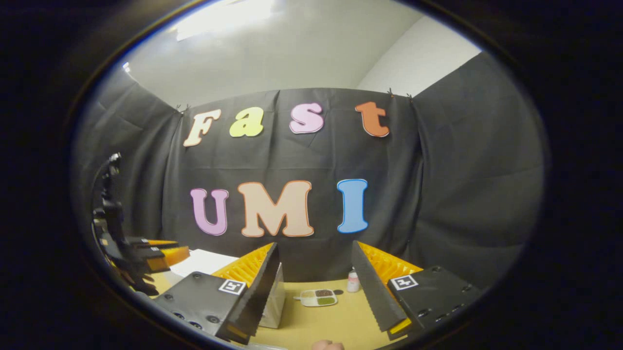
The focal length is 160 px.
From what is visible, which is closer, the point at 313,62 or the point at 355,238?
the point at 355,238

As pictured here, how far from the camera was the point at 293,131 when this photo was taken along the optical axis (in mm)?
807

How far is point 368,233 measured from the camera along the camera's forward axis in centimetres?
73.2

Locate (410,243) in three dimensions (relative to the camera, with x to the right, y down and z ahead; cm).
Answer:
(57.7, 43.7, 70.7)

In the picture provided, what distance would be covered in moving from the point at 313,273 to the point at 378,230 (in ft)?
1.435

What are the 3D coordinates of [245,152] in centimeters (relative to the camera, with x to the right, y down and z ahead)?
(-36.4, -15.9, 77.7)

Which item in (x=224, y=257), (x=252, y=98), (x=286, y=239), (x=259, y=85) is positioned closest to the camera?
(x=224, y=257)

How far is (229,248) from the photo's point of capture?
0.683 metres

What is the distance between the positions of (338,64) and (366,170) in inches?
75.15

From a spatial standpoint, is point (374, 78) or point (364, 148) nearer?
point (364, 148)

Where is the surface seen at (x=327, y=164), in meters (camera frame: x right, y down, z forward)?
(0.077, -0.082, 0.777)

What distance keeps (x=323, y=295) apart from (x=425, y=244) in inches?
23.38

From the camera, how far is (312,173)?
766 mm

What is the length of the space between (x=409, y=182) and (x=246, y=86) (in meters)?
2.488

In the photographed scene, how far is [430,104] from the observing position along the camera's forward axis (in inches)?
25.09

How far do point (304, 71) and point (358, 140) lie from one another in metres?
1.771

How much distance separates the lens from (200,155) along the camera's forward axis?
2.499 feet

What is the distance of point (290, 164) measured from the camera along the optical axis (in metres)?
0.771

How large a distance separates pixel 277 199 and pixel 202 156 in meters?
0.563

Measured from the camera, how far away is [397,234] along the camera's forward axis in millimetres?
741

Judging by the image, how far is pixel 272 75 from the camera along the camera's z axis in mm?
1699

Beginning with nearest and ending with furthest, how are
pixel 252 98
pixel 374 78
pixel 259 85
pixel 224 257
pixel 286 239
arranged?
pixel 224 257 < pixel 286 239 < pixel 252 98 < pixel 374 78 < pixel 259 85

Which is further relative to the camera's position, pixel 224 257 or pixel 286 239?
pixel 286 239
